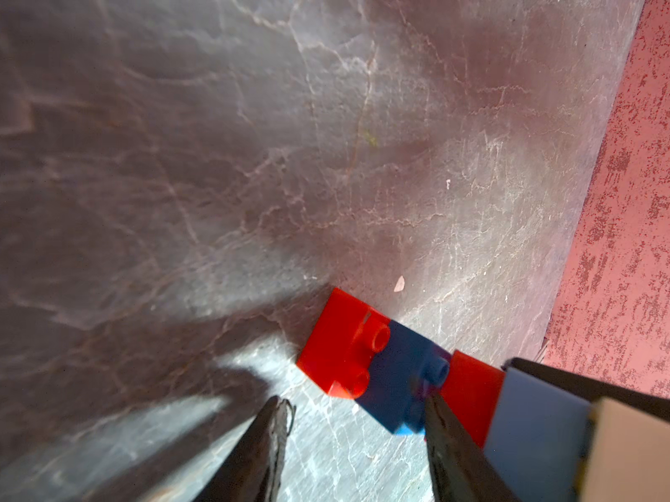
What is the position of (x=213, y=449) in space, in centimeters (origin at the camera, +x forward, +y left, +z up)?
(9.3, 3.8, -5.9)

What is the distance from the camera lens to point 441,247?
166mm

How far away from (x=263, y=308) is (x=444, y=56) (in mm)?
127

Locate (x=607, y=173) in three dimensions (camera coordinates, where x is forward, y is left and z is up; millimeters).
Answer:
(552, -572, 153)

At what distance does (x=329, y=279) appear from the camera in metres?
0.109

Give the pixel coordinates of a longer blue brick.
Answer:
(533,434)

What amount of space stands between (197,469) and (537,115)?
0.997 feet

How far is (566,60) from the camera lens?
0.242 meters

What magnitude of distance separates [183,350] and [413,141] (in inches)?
4.43

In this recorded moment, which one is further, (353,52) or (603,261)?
(603,261)

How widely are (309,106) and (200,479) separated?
0.114 m

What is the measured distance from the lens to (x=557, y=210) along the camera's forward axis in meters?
0.375

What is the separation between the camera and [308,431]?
0.404ft

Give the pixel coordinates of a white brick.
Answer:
[650, 457]

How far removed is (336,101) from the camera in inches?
3.62

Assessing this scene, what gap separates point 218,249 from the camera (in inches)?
3.10

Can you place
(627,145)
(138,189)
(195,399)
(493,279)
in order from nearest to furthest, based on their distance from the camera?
(138,189) < (195,399) < (493,279) < (627,145)

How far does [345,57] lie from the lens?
0.295ft
